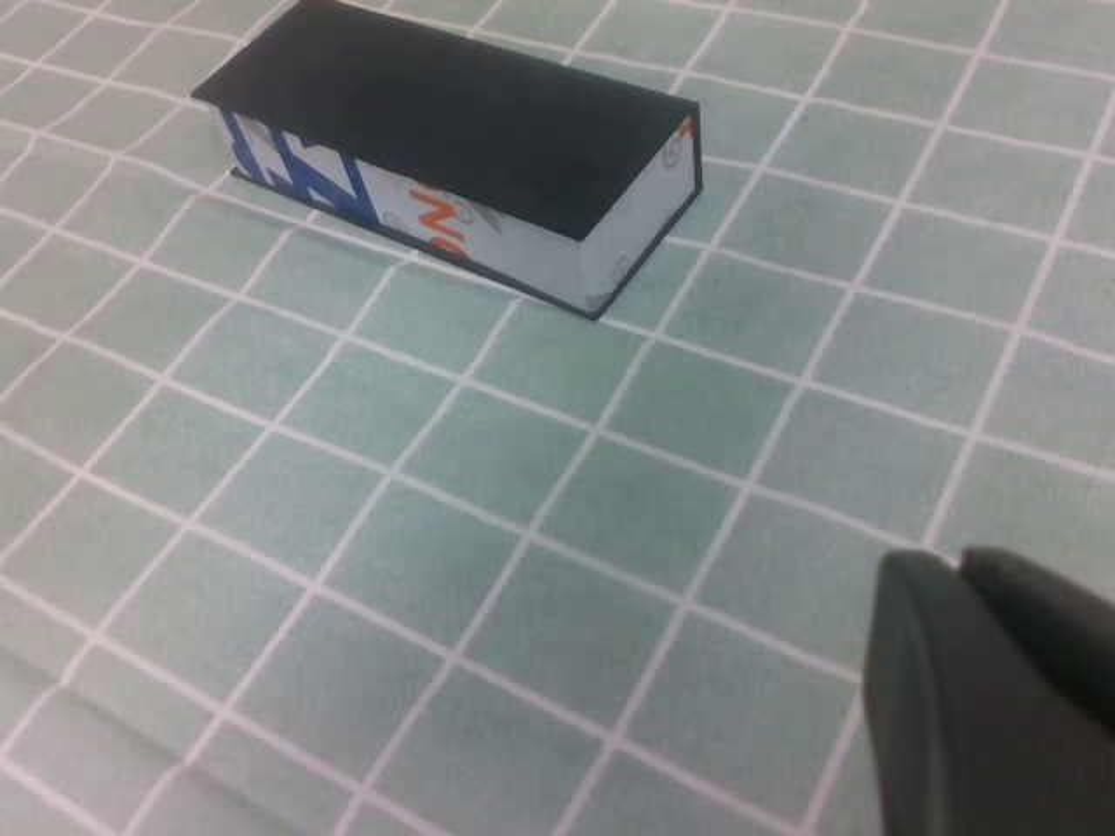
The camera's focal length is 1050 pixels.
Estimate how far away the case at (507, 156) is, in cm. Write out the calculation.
Actual size ≈ 17.8 cm
Edges: (240, 48), (675, 224)
Size in the image = sqrt((675 - 240)^2 + (224 - 48)^2) = 469 px
Distance = focal length * actual size / size in the image = 1050 * 17.8 / 469 = 39.9 cm
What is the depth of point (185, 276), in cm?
39.0
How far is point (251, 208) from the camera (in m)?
0.405
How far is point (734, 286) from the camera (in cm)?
34.6
